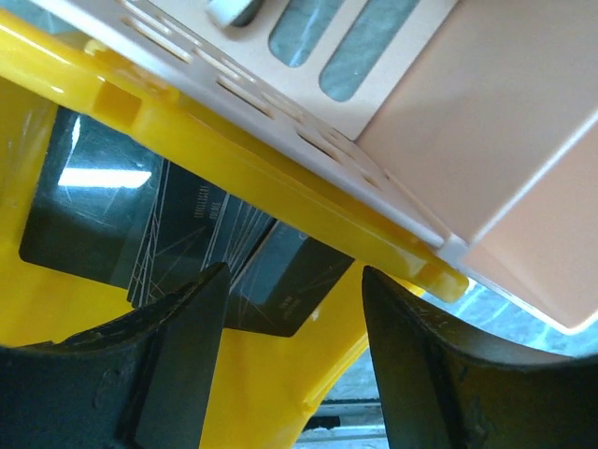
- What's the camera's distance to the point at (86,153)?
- Close to 5.7 in.
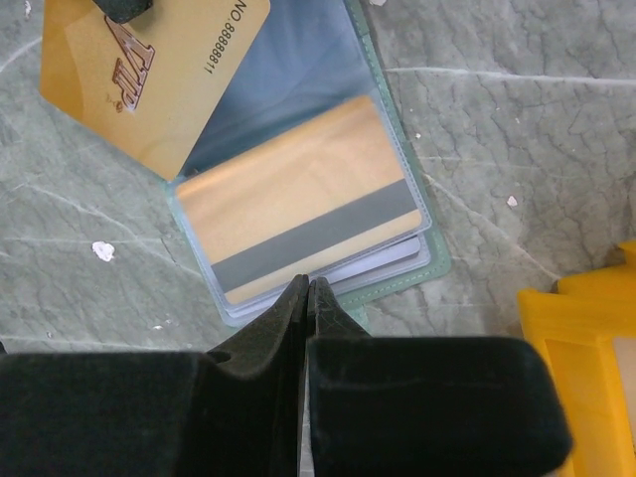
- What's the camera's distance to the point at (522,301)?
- Close to 5.7 in.
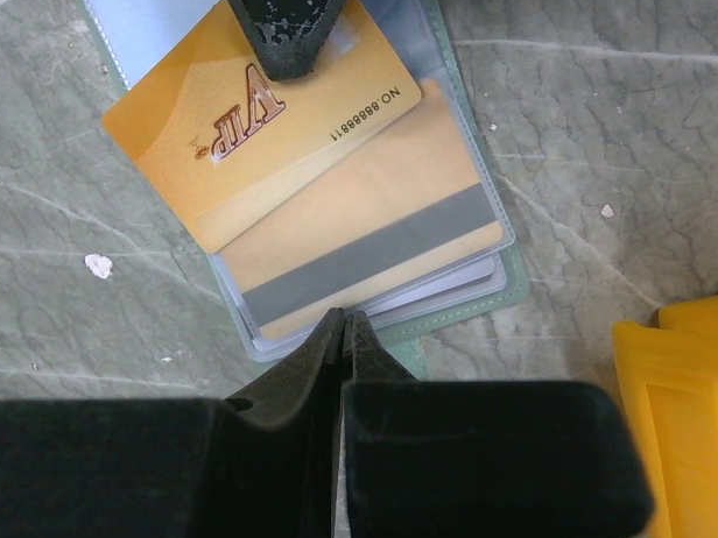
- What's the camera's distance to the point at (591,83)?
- Close to 5.6 in.
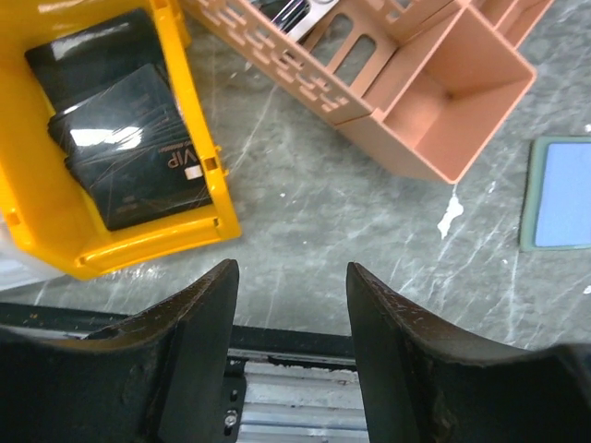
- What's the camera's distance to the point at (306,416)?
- Close to 13.3 in.
